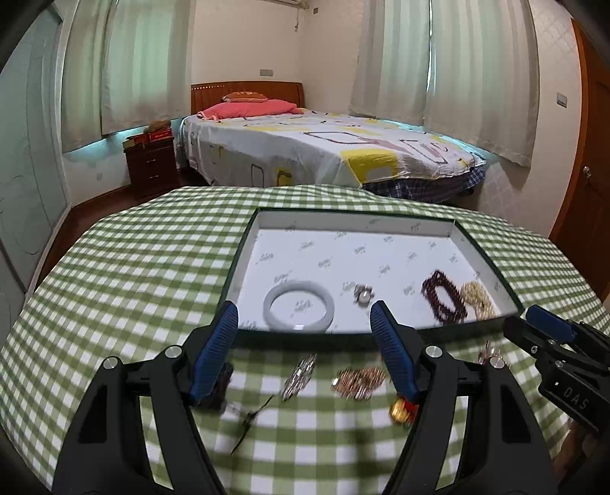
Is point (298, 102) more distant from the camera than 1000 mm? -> yes
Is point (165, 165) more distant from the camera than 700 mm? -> yes
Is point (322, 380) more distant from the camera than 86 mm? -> yes
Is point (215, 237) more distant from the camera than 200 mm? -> yes
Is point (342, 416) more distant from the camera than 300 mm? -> no
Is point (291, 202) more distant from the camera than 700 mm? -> no
